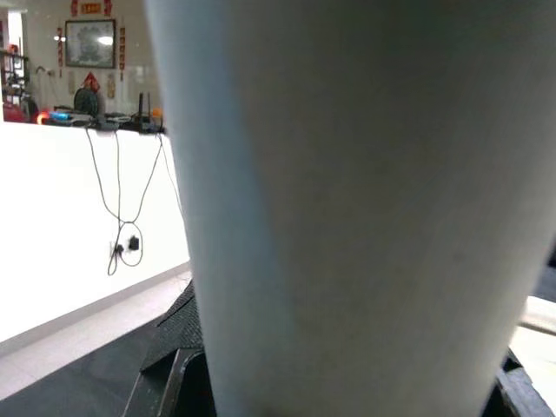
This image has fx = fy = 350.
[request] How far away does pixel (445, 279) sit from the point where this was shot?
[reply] Approximately 4.7cm.
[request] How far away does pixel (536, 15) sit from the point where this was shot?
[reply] Approximately 3.6cm.
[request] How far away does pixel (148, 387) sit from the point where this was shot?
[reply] Approximately 6.3cm.
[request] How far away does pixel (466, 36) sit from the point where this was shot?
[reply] Approximately 3.6cm.
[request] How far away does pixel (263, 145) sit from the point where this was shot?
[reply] Approximately 4.3cm.
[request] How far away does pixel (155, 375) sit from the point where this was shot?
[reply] Approximately 6.4cm.
